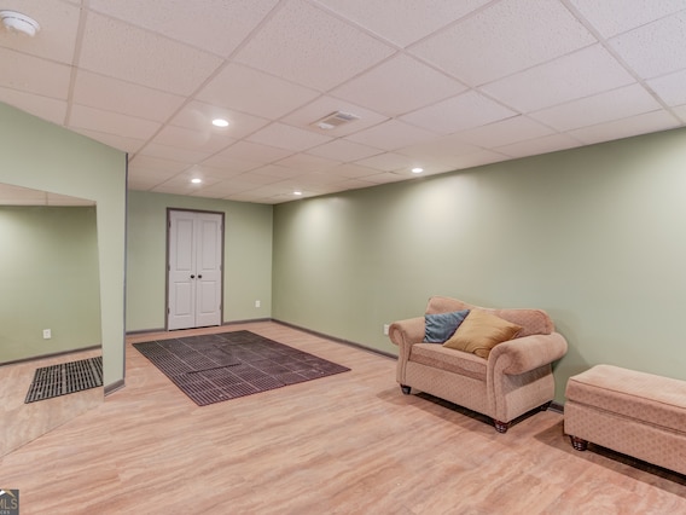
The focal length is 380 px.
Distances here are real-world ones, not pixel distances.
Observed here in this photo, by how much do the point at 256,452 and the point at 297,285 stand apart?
14.7 feet

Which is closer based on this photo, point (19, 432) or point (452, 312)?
point (19, 432)

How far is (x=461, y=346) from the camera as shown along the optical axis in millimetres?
3527

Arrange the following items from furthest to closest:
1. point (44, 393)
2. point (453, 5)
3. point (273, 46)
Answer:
point (44, 393) > point (273, 46) > point (453, 5)

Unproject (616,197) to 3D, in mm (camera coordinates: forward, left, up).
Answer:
(3329, -2318, 507)

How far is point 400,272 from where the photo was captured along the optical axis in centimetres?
519

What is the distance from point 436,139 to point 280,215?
4.67 meters

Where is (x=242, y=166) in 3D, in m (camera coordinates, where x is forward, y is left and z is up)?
(4.35, 1.16, 1.05)

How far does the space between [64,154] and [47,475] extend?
7.77 feet

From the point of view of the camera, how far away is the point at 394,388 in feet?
13.2

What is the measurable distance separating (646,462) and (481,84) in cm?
272

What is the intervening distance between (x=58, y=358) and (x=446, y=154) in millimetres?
3885

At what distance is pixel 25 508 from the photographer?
197 centimetres

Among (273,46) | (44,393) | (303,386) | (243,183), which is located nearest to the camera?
(273,46)

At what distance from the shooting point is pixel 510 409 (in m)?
3.08

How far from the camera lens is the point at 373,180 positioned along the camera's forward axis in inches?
203

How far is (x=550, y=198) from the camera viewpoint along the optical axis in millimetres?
3740

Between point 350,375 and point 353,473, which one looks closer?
point 353,473

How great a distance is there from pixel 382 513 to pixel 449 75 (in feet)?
8.00

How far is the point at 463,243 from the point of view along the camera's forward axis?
4.47 m

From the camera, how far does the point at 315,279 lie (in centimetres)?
662

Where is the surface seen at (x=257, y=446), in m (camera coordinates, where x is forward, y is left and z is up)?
(2.74, 0.62, -1.37)

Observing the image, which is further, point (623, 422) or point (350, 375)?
point (350, 375)
